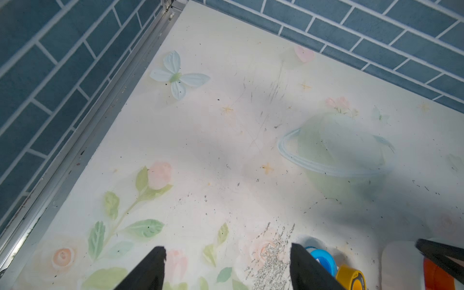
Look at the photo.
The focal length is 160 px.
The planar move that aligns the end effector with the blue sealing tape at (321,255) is 148 millimeters right and 156 millimeters down.
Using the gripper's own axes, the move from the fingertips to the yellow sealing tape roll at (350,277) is 181 millimeters right, 167 millimeters down and 73 millimeters forward.
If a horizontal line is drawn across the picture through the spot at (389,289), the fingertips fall above it.
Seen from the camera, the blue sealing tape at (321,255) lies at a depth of 252 millimeters.
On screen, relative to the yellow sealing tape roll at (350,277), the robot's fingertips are higher.
